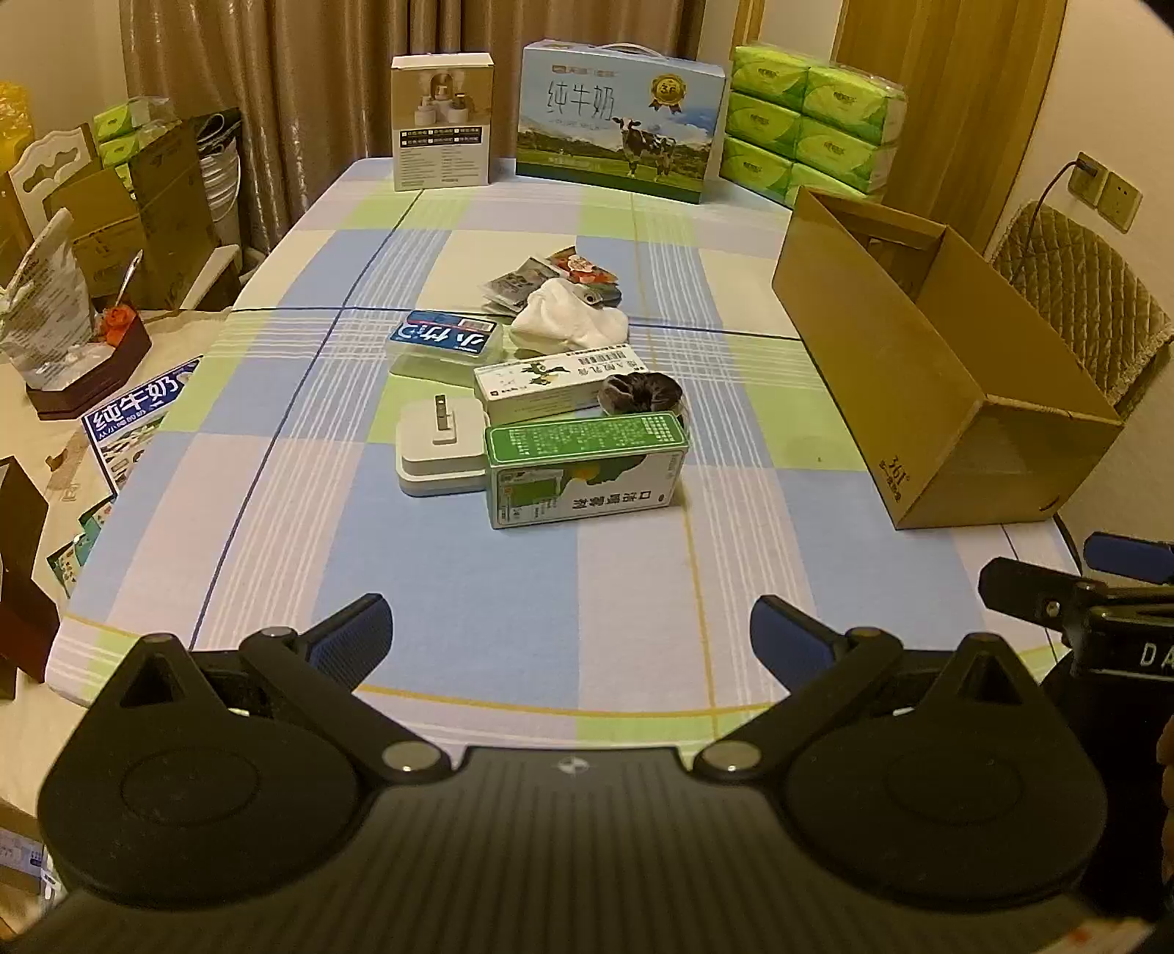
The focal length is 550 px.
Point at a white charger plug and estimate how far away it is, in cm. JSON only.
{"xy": [439, 452], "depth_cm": 33.6}
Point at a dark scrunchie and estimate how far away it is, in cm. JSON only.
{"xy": [640, 393], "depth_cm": 39.1}
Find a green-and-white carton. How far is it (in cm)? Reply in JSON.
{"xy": [588, 470], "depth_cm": 31.6}
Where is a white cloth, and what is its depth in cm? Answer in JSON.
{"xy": [569, 323], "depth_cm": 44.1}
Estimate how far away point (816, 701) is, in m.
0.071
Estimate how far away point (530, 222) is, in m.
0.632
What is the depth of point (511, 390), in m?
0.386
